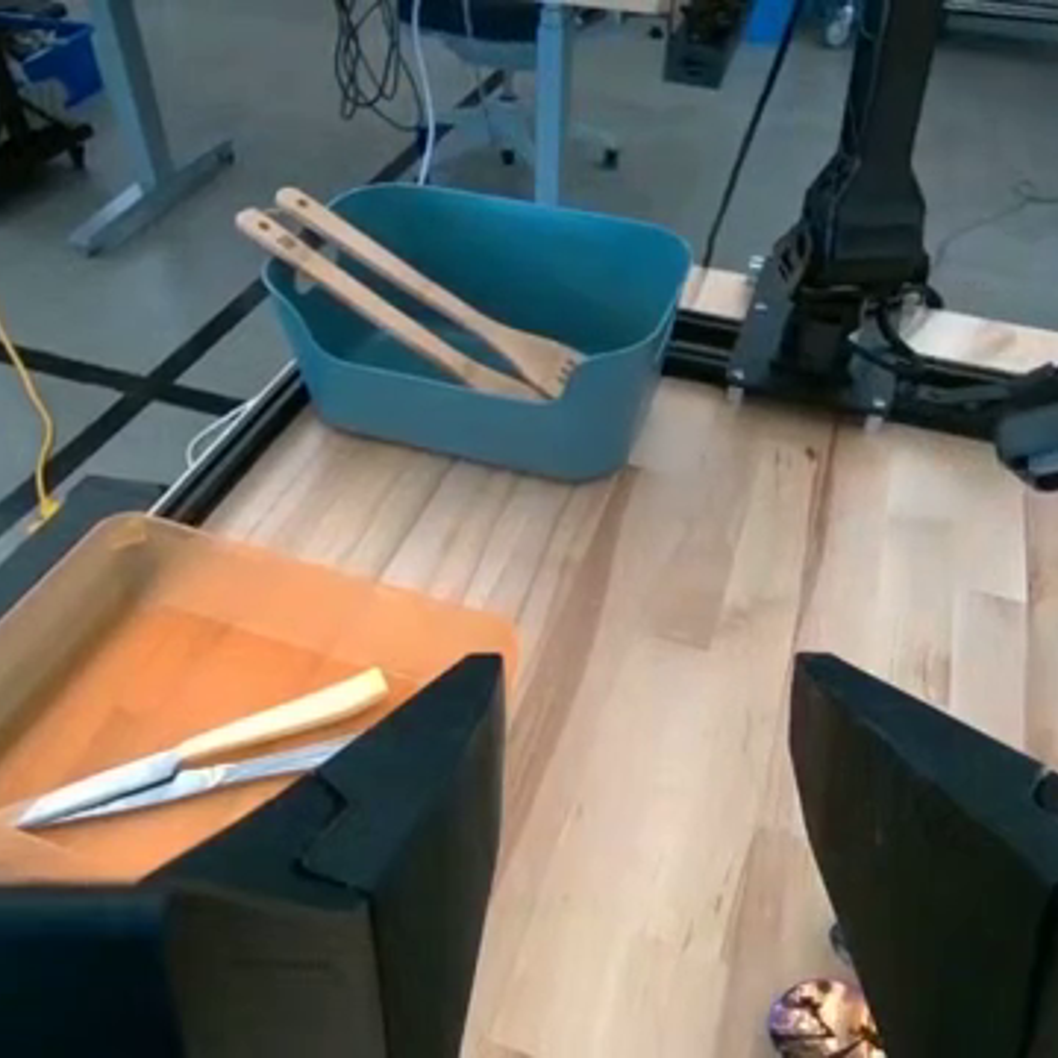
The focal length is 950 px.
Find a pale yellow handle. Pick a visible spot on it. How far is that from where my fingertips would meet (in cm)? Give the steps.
Where the fingertips would meet: pixel (654, 704), depth ≈ 11.0 cm
Pale yellow handle: pixel (333, 703), depth ≈ 50.9 cm
Ahead = object depth − fingertip depth = 50.9 − 11.0 = 39.9 cm
Right of the fingertips ≈ -13.5 cm
Down from the fingertips ≈ 7.0 cm
Total distance = √(ahead² + right² + down²) = √(39.9² + (-13.5)² + 7.0²) = 42.7 cm
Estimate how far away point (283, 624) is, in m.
0.55
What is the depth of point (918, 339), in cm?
81.1
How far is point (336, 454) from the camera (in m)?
0.69
